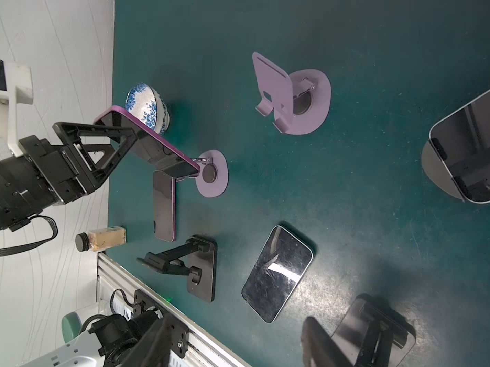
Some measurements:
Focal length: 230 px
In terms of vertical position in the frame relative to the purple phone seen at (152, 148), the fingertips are further down.
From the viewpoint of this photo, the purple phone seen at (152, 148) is 0.329 metres away.
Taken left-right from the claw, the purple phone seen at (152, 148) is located 0.117 metres left.
